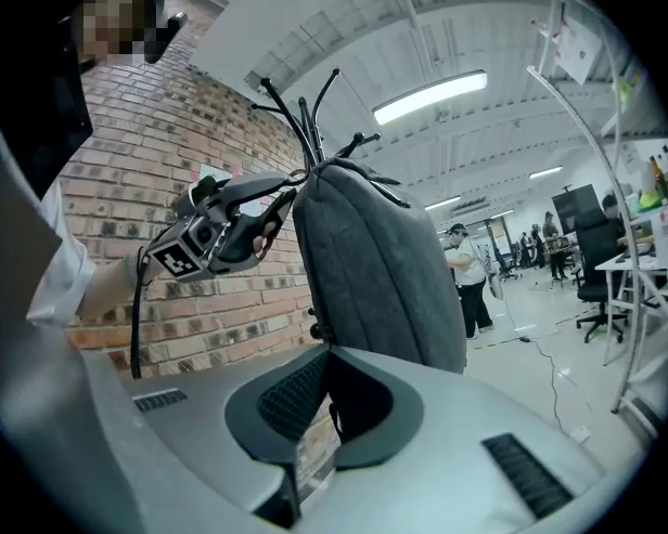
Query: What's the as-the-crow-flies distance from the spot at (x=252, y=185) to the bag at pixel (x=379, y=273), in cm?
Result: 16.9 centimeters
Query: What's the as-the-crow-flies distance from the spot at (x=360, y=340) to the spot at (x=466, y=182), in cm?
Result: 459.1 centimeters
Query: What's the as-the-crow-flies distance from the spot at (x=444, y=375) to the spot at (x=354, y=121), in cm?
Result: 243.2 centimeters
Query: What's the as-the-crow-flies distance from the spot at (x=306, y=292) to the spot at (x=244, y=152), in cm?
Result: 84.7 centimeters
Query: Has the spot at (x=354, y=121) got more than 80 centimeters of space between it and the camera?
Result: yes
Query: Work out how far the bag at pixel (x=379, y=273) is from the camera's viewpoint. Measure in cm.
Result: 15.0 centimeters
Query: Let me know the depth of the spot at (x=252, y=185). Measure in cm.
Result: 16.6 centimeters
